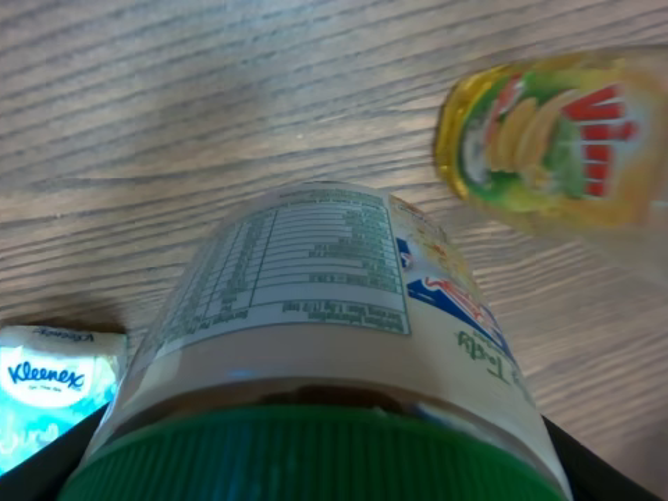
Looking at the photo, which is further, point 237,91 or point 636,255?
point 237,91

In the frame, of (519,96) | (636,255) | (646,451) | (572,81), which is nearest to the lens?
(636,255)

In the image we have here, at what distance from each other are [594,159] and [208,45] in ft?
0.477

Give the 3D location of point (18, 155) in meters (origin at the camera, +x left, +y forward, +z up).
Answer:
(0.127, 0.175, 0.038)

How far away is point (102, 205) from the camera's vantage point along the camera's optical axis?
18.9 cm

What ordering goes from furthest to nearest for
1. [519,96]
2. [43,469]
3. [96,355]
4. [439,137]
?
[439,137] > [96,355] > [519,96] > [43,469]

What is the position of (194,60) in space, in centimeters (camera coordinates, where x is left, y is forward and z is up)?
(5.7, 18.0, 7.7)

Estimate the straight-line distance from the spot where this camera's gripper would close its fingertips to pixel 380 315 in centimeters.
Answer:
4.5

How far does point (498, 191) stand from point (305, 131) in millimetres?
85

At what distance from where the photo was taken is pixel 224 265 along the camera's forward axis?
77mm

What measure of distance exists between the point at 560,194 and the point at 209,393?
125mm

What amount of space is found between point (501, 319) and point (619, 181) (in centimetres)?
14.9

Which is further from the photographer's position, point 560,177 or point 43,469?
point 560,177

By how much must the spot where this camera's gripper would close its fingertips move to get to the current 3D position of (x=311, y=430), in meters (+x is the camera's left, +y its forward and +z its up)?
(-0.003, -0.049, 0.015)

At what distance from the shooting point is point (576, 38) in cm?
21.5

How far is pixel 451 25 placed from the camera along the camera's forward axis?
0.200m

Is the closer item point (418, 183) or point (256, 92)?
point (256, 92)

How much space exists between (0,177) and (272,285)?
0.171 m

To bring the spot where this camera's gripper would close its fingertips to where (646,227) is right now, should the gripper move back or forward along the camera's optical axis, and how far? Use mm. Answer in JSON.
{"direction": "forward", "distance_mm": 19}

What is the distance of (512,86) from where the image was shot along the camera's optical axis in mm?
170

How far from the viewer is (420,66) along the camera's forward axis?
202 mm

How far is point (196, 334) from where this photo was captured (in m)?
0.062

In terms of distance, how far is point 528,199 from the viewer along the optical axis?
6.13 inches

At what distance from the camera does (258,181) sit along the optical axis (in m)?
0.201

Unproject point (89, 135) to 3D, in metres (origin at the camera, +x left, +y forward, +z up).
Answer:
(0.100, 0.179, 0.047)

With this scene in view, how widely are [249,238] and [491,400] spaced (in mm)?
48

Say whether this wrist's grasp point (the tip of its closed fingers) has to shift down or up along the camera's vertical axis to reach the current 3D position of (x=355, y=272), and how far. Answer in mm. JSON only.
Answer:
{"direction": "up", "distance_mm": 31}
